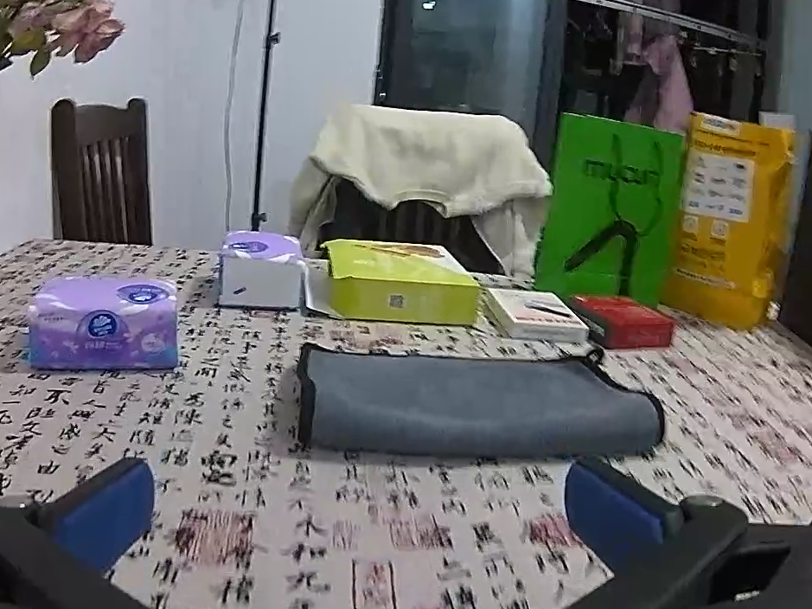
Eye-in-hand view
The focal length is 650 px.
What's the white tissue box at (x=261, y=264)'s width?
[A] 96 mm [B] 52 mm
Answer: [A]
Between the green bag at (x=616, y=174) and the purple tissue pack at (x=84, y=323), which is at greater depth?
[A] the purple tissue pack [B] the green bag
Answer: [B]
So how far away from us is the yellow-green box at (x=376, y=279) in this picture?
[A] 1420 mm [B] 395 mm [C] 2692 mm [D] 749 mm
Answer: [D]
